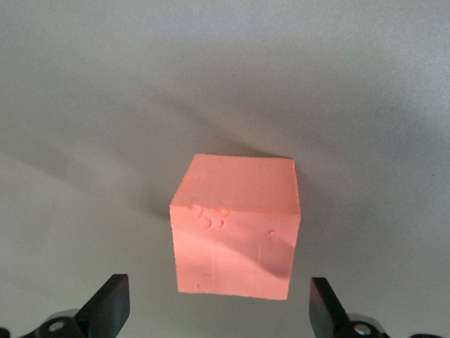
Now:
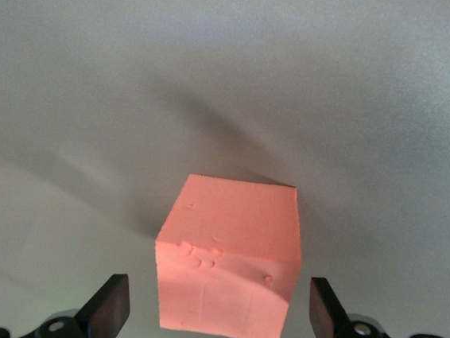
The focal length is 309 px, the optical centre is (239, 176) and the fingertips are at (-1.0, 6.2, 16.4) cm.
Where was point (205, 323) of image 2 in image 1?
[219, 284]
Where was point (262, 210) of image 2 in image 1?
[263, 177]
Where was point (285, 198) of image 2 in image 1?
[283, 167]
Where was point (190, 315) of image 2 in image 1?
[205, 276]
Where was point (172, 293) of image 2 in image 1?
[187, 255]
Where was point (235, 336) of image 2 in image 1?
[247, 294]
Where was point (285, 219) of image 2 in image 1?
[285, 184]
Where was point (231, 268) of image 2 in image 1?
[238, 227]
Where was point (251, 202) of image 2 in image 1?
[253, 172]
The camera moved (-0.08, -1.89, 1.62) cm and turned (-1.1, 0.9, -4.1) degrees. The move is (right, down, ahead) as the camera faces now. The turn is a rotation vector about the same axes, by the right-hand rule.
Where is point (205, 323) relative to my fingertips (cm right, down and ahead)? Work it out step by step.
In image 1: (219, 284)
Lens distortion: small
With the camera's turn undone = (219, 284) rotated by (1.1, -0.9, 4.1) degrees = (207, 276)
Disparity in y = 276 - 323 = -47 px
Pixels from centre = 276 - 176 = 100 px
Depth = (focal length · move down - pixels from centre · move ahead) / disparity = (309 · (-1.89) - 100 · 1.62) / (-47) = (-584.01 - 162) / (-47) = -746.01 / (-47) = 15.9 cm
Right of the camera = (x - centre x) · depth / focal length = (205 - 239) · 15.9 / 309 = -1.7 cm
Down from the camera = (y - centre y) · depth / focal length = (323 - 176) · 15.9 / 309 = 7.6 cm
From the fingertips = (right, down, depth) - fingertips = (-1.7, 7.6, 15.9) - (-1.0, 6.2, 16.4) = (-0.7, 1.4, -0.5) cm
Would closing now pinch that exact spot? maybe
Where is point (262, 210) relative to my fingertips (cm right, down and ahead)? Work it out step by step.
In image 1: (263, 177)
Lens distortion: small
With the camera's turn undone = (263, 177) rotated by (1.1, -0.9, 4.1) degrees = (258, 173)
Disparity in y = 173 - 210 = -37 px
Pixels from centre = 173 - 176 = -3 px
Depth = (focal length · move down - pixels from centre · move ahead) / disparity = (309 · (-1.89) - (-3) · 1.62) / (-37) = (-584.01 - (-4.86)) / (-37) = -579.15 / (-37) = 15.7 cm
Right of the camera = (x - centre x) · depth / focal length = (262 - 239) · 15.7 / 309 = 1.2 cm
Down from the camera = (y - centre y) · depth / focal length = (210 - 176) · 15.7 / 309 = 1.7 cm
From the fingertips = (right, down, depth) - fingertips = (1.2, 1.7, 15.7) - (-1.0, 6.2, 16.4) = (2.2, -4.5, -0.7) cm
Would closing now pinch that exact spot? no
